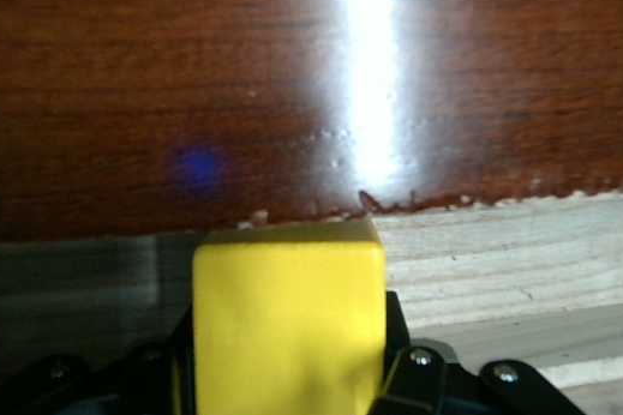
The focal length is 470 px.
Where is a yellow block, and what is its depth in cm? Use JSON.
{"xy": [289, 298], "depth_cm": 12.0}
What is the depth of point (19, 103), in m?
0.080
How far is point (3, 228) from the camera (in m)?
0.081
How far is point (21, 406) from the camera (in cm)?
9.6
